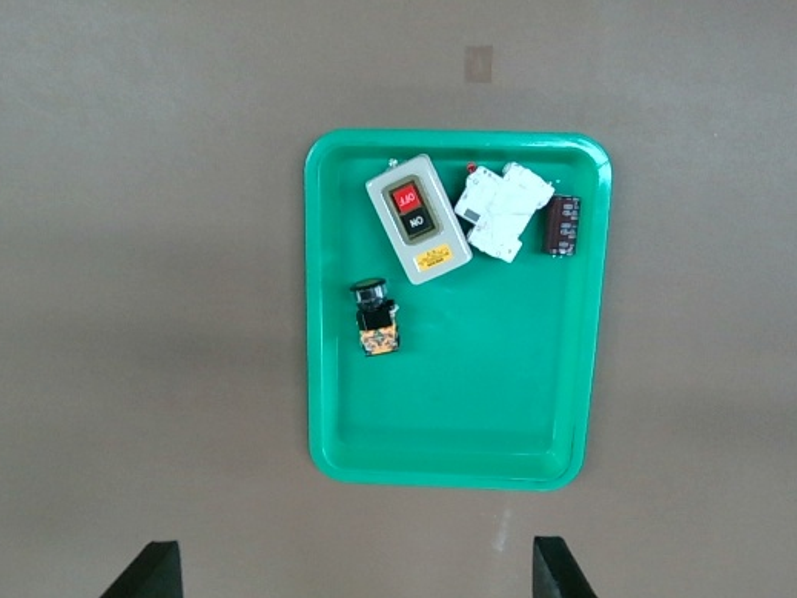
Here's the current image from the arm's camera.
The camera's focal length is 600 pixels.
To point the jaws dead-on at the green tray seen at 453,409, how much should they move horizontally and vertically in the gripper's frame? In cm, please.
6.5 to the right; 5.9 down
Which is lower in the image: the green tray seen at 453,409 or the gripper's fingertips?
the gripper's fingertips
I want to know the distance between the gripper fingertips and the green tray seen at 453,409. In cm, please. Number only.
43.0
